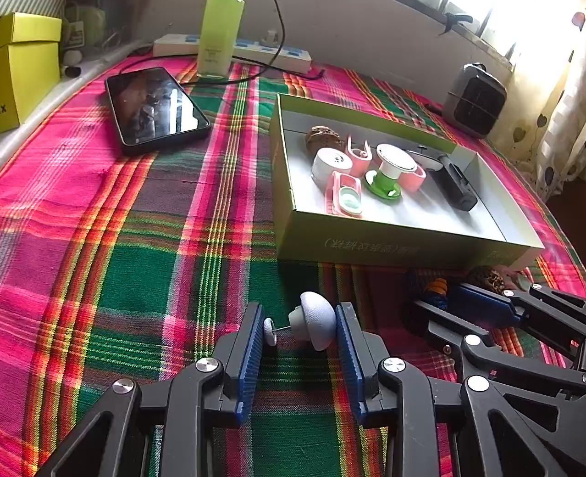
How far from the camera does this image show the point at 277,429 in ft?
0.320

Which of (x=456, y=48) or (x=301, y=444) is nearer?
(x=301, y=444)

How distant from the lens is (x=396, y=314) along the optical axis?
0.485 feet

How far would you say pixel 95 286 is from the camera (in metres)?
0.114

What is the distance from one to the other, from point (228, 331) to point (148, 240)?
0.217ft

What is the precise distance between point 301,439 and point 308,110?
237 mm

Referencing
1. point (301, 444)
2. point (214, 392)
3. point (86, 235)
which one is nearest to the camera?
point (214, 392)

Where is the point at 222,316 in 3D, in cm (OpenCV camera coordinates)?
(-3.3, 3.6, 12.5)

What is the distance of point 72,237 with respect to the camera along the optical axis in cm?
12.5

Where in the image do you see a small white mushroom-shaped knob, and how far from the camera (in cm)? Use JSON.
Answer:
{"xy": [313, 325], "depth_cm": 10.7}

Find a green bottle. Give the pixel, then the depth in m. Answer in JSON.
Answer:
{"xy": [221, 26], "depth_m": 0.254}

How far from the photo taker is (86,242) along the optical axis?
127mm

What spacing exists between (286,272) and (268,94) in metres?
0.236

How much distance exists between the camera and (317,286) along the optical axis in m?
0.148

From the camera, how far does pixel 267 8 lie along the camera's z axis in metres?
0.444

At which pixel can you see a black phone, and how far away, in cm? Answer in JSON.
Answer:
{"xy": [155, 109], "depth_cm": 20.7}

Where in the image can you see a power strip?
[240,50]

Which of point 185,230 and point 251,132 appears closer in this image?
point 185,230

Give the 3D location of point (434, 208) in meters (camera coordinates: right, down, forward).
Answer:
(0.125, -0.026, 0.226)

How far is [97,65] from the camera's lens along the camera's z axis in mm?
297

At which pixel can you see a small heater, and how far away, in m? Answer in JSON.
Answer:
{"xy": [476, 99], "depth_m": 0.394}

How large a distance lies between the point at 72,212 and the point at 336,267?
16.6 centimetres
